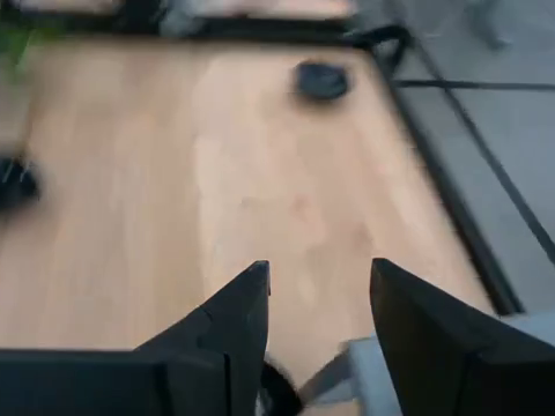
What depth does the camera see point (546, 236) at?
(1) 337.0 cm
(2) 159.6 cm
(2)
How far from the camera would you say point (214, 119) is?
(1) 72.8 cm
(2) 49.5 cm
(2)
Are the camera and point (42, 88) separated by more than 32 cm?
(1) Yes
(2) No
(1)
Guess how far point (109, 284) is from the lens.
(1) 34.8 cm
(2) 72.3 cm
(1)
Depth of point (110, 321) from the viewer?
(1) 307.7 cm
(2) 69.3 cm
(3) 146.0 cm
(4) 32.9 cm
(4)
Estimate how far from the lens point (356, 57) is.
(1) 63.5 cm
(2) 101.2 cm
(3) 161.1 cm
(4) 256.6 cm
(1)
Estimate the distance from the camera to point (110, 118).
(1) 46.7 cm
(2) 70.5 cm
(1)
